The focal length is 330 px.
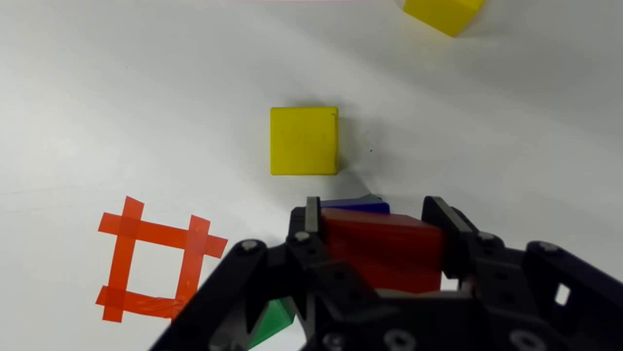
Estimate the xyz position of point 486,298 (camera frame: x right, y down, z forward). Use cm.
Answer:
(4.5, 3.1, 8.4)

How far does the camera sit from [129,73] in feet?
0.99

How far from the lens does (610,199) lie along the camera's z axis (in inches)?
10.61

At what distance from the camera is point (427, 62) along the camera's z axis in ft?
0.92

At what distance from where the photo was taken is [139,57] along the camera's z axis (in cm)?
30.1

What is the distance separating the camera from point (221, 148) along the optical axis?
0.968 feet

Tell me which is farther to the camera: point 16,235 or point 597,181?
point 16,235

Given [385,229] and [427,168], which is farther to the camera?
[427,168]

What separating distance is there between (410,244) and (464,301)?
5.1 centimetres

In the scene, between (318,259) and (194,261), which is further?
(194,261)

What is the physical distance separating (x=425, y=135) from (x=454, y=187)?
5.0cm

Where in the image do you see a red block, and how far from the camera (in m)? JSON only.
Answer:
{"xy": [384, 249], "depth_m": 0.142}

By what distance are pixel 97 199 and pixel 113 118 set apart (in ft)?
0.25

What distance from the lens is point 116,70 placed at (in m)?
0.30

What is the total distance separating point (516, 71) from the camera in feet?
0.90

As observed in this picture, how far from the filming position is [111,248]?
30.3 centimetres

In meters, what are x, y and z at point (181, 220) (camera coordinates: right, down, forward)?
(-0.112, 0.040, 0.298)

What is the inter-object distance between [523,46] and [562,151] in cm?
9.2
